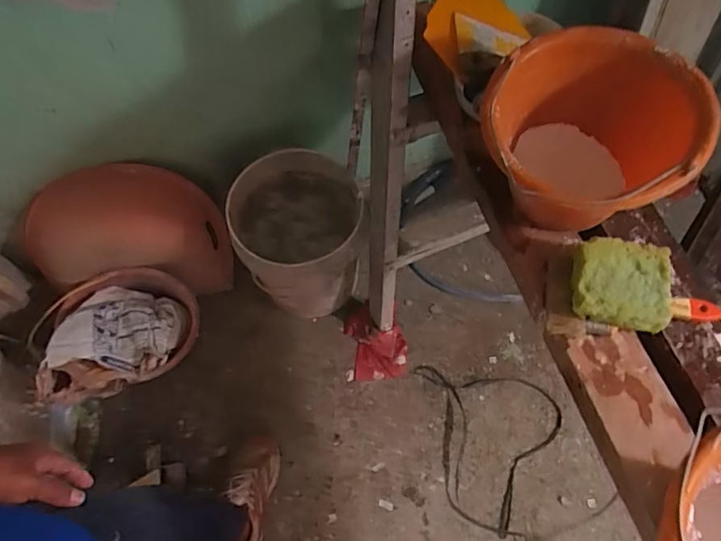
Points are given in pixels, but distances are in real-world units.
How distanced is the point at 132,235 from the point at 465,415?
0.918 meters

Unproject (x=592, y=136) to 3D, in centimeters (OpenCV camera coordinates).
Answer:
(34.2, -19.7, 74.0)

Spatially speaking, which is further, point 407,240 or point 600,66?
point 407,240

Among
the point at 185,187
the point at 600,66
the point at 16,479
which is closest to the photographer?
the point at 16,479

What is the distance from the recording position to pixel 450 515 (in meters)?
1.197

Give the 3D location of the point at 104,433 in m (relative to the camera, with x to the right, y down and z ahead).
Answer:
(-0.634, 0.406, 1.320)

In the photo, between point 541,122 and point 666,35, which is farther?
point 666,35

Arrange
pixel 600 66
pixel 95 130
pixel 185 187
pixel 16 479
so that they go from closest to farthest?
pixel 16 479 < pixel 600 66 < pixel 95 130 < pixel 185 187

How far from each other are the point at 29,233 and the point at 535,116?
3.675ft

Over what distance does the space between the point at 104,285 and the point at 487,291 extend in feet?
3.310

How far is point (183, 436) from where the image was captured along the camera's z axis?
130.3 centimetres

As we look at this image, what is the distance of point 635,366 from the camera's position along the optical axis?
0.624 metres

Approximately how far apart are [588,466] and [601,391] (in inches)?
29.71

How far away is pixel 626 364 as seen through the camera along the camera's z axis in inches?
24.62

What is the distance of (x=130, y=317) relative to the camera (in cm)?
114.8

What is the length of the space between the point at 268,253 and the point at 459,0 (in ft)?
2.258

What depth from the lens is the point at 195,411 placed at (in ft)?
4.369

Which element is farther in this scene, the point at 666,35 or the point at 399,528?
the point at 399,528

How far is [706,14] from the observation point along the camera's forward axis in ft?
3.304

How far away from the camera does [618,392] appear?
609mm

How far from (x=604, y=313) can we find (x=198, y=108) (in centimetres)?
104.1

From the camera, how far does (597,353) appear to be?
2.071ft

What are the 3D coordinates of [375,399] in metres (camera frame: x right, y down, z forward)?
(0.039, 0.331, 1.322)
